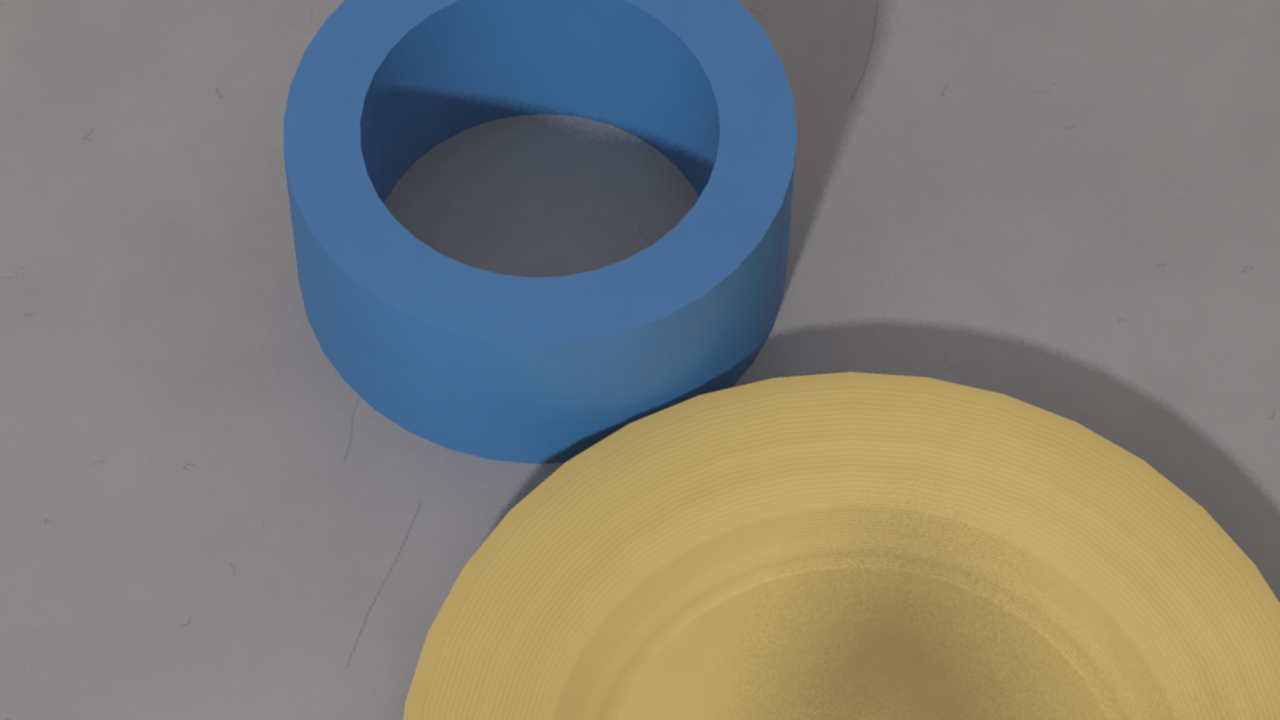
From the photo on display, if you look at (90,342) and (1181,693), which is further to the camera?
(90,342)

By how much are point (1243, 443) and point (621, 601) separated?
14.1 cm

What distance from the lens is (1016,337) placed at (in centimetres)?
83.1

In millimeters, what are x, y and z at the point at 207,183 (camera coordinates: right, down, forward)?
(-97, -40, 851)

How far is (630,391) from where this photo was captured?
79.5cm

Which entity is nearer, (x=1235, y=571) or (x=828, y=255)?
(x=1235, y=571)

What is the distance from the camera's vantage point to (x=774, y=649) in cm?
78.5

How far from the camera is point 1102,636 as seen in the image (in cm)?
78.4

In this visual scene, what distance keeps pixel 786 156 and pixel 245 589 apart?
145mm

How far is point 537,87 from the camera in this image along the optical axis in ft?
2.80

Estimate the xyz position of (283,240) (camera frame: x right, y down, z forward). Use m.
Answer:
(-0.079, -0.027, 0.843)

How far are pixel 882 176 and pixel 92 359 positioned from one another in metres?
0.18

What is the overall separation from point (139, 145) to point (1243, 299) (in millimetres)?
249

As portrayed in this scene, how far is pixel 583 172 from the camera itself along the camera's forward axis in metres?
0.85

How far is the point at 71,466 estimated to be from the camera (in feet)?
2.66

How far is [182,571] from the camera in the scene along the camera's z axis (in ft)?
2.62

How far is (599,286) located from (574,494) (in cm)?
4.5

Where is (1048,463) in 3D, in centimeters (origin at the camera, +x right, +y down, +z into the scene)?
(8.6, 2.2, 79.8)

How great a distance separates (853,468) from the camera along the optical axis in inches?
31.49
